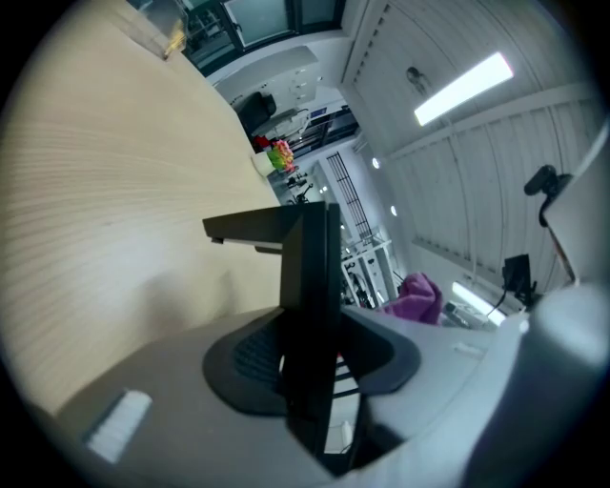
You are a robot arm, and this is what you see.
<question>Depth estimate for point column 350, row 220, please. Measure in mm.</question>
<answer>Around 4796mm.</answer>
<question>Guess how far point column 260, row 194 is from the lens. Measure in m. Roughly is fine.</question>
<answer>Estimated at 0.54m.</answer>
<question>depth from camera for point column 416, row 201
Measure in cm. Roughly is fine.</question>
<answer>Close to 225cm.</answer>
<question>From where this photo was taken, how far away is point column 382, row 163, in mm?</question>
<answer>The camera is 2433mm from point column 382, row 163.</answer>
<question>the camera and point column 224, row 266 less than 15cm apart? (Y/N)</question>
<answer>N</answer>
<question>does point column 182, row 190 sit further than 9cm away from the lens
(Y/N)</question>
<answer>Y</answer>
